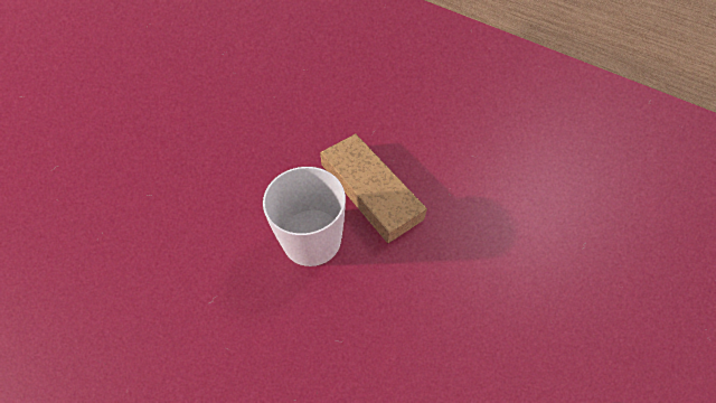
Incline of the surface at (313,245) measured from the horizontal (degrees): 86
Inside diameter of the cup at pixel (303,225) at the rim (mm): 51
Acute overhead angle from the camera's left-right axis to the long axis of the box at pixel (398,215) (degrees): 55
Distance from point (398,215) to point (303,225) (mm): 73
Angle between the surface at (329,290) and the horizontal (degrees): 0
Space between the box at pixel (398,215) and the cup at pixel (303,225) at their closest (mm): 21
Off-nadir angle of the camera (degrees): 33
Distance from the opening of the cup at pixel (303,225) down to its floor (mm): 49
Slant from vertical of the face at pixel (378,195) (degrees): 90
